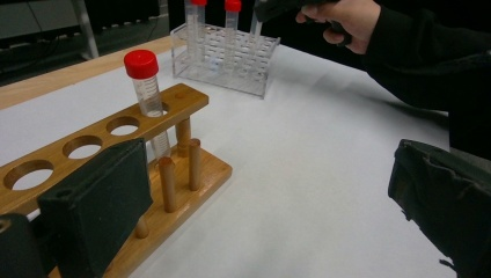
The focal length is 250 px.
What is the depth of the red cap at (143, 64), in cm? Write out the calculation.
True span ≈ 1.9 cm
Edge pixels: (125, 64), (156, 64)
Apparent span = 156 − 125 = 31 px
Distance from the camera = focal length × true span ÷ apparent span = 250 × 1.9 ÷ 31 = 15.3 cm
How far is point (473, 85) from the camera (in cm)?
32.6
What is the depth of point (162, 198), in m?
0.221
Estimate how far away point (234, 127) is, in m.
0.333
